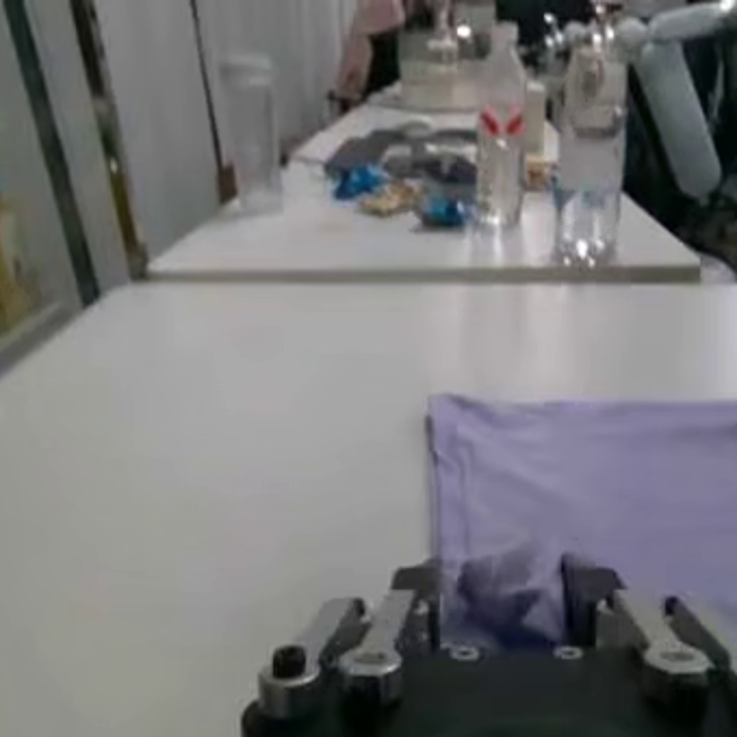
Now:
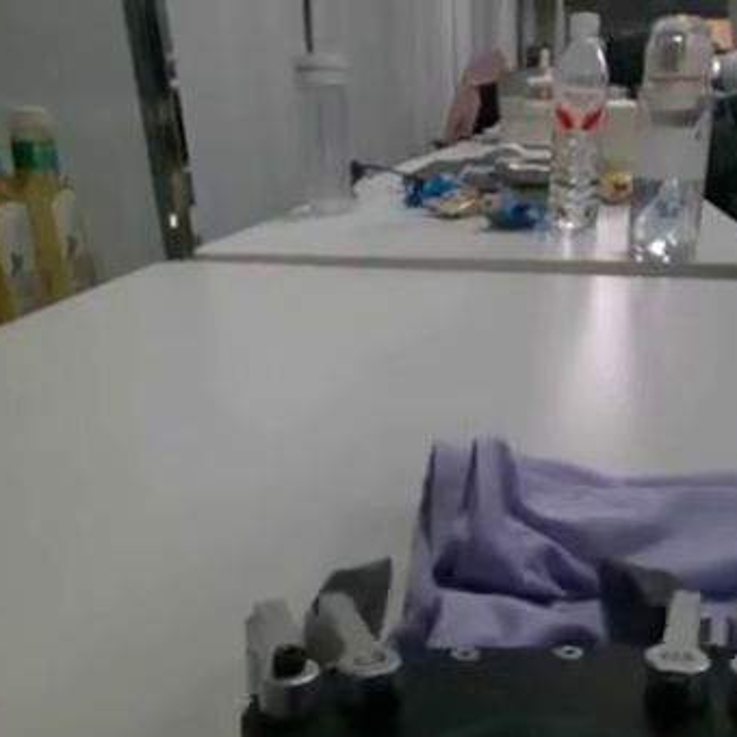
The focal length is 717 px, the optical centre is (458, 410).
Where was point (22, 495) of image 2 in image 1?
[111, 554]
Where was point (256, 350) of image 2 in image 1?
[254, 386]
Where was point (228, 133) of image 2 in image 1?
[117, 101]
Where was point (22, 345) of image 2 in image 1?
[31, 396]
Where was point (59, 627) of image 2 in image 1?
[200, 667]
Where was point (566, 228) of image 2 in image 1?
[494, 225]
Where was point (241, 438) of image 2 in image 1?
[277, 482]
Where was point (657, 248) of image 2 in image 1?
[581, 249]
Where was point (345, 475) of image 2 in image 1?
[377, 510]
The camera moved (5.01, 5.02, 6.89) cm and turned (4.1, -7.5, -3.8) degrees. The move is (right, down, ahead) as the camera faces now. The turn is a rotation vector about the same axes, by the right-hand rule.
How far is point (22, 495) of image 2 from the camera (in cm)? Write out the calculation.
In image 1: (111, 554)
Lens distortion: small
Without the rotation = (111, 554) rotated by (-4.1, 7.5, 3.8) degrees = (206, 579)
Disparity in x = 206 - 22 = 184 px
Pixels from centre = 206 - 458 = -252 px
Depth = (focal length · move right - pixels from centre · move ahead) / disparity = (717 · 5.01 - (-252) · 6.89) / 184 = (3592.17 - (-1736.28)) / 184 = 5328.45 / 184 = 29.0 cm
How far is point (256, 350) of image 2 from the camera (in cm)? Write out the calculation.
In image 1: (254, 386)
Lens distortion: small
Without the rotation = (254, 386) rotated by (-4.1, 7.5, 3.8) degrees = (353, 427)
Disparity in x = 353 - 256 = 97 px
Pixels from centre = 353 - 458 = -105 px
Depth = (focal length · move right - pixels from centre · move ahead) / disparity = (717 · 5.01 - (-105) · 6.89) / 97 = (3592.17 - (-723.45)) / 97 = 4315.62 / 97 = 44.5 cm
